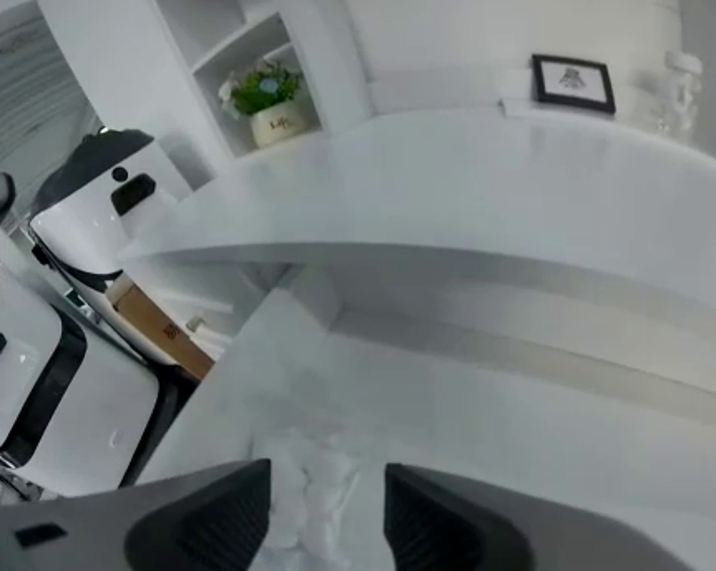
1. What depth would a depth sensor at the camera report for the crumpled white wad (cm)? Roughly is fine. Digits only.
13
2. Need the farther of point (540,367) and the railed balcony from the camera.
not in the image
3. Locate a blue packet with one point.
not in frame
